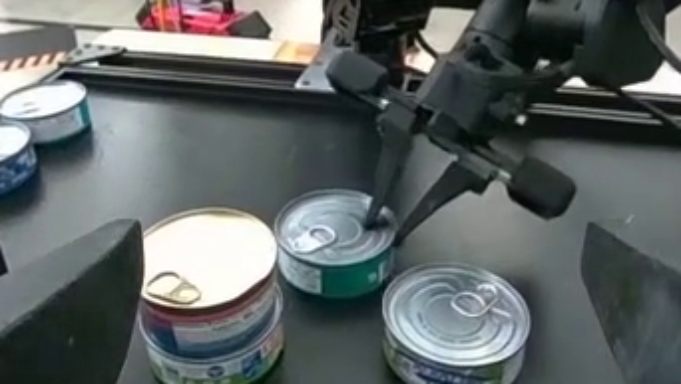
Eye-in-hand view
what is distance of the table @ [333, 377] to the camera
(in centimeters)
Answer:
The table @ [333, 377] sits about 39.5 cm away.
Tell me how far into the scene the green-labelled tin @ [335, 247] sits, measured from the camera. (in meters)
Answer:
Looks like 0.446 m.
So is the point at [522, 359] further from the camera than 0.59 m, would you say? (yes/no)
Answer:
no
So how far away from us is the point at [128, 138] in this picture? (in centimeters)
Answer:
About 62.6 cm from the camera.
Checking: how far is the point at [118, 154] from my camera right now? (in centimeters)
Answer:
60.1 cm.
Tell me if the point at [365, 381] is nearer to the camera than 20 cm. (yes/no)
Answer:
no
